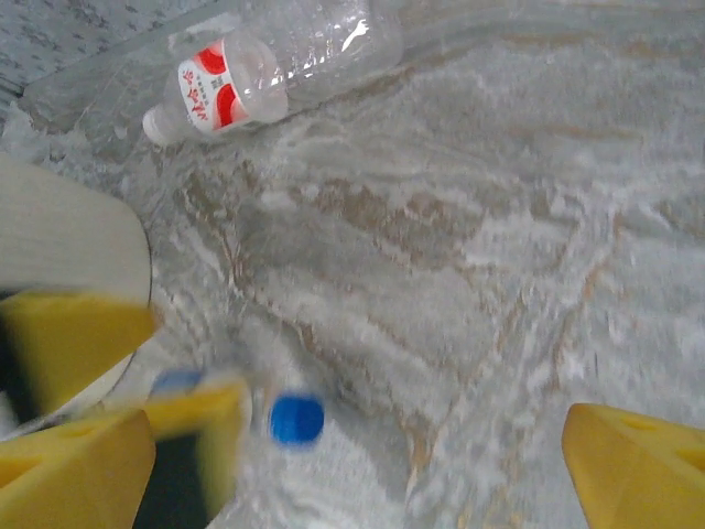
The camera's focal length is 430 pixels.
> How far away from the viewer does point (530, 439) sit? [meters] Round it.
It's roughly 0.21 meters from the lens.
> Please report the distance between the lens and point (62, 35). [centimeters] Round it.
It's roughly 55 centimeters from the lens.
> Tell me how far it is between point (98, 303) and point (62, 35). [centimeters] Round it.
It's about 53 centimeters.
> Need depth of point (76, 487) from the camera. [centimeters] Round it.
Roughly 7 centimeters from the viewpoint.
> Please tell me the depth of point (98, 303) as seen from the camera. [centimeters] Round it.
I'd estimate 20 centimeters.
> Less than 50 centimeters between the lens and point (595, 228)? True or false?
true
